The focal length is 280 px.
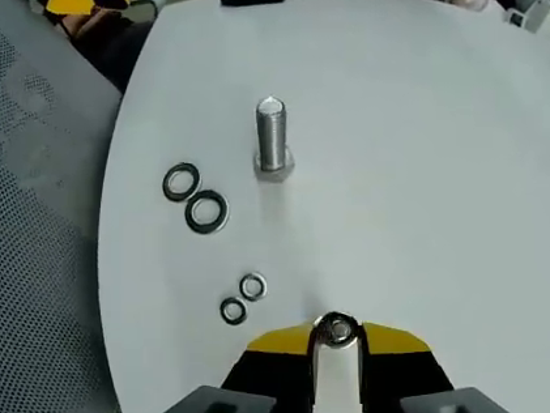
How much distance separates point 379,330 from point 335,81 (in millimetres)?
259

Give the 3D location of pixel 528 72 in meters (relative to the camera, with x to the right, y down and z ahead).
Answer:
(0.486, -0.276, 0.325)

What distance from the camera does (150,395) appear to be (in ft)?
0.50

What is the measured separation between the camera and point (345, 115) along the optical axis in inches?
9.94

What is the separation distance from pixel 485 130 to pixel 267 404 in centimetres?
34.2

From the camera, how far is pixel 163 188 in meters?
0.22

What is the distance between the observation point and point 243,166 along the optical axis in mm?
230

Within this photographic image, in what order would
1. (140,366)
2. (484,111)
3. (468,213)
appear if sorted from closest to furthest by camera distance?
(140,366)
(468,213)
(484,111)

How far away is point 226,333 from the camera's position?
0.17 metres

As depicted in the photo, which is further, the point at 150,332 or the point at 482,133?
the point at 482,133

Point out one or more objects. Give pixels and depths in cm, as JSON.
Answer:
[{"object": "small bolt", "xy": [336, 328], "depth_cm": 12.0}, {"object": "stud", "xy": [272, 136], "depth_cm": 18.0}]

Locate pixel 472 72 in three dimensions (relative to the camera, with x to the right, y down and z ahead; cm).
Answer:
(28.4, -20.5, 29.9)

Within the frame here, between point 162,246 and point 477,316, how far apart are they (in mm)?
255

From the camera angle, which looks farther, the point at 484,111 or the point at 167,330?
the point at 484,111

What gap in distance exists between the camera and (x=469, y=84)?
0.935 ft

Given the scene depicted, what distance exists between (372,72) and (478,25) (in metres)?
0.43

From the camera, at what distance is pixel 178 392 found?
0.509 feet

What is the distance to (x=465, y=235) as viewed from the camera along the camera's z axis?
194 millimetres
